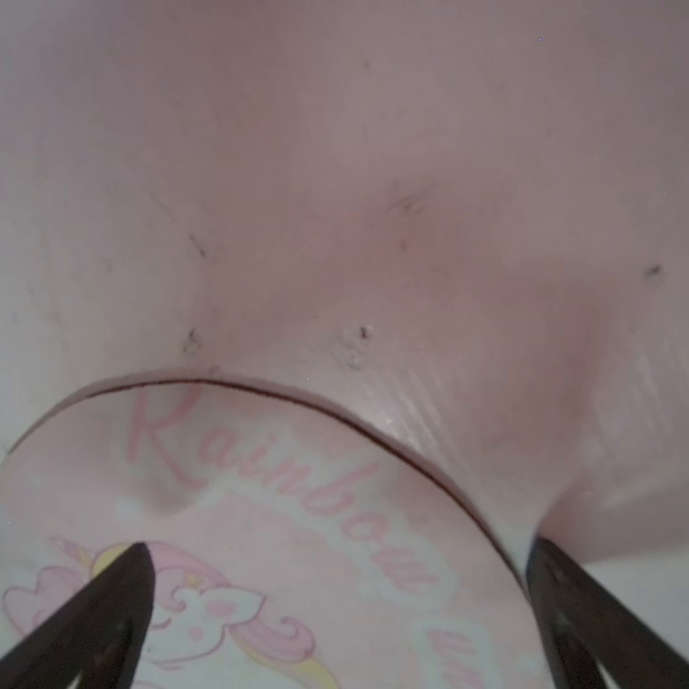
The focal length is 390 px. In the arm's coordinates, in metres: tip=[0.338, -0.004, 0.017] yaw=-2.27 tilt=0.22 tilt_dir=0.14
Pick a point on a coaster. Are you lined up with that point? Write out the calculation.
Coaster: pixel (329, 575)
Where the gripper would land: (355, 540)
Gap right in the picture: about -0.007 m
Gap up in the picture: about -0.013 m
Picture right, in the arm's axes = (cos(yaw), sin(yaw)) = (cos(-2.27), sin(-2.27)) = (-0.644, -0.765)
Picture up, in the arm's axes = (-sin(yaw), cos(yaw)) = (0.765, -0.644)
Move = gap right * picture right + gap up * picture up = -0.007 * (-0.644, -0.765) + (-0.013) * (0.765, -0.644) = (-0.005, 0.014) m
Target = tip + move = (0.338, -0.004) + (-0.005, 0.014) = (0.333, 0.010) m
Length of the move = sqrt((-0.005)^2 + 0.014^2) = 0.015 m
Lined up (within 0.02 m)? 0.015 < 0.02, so yes
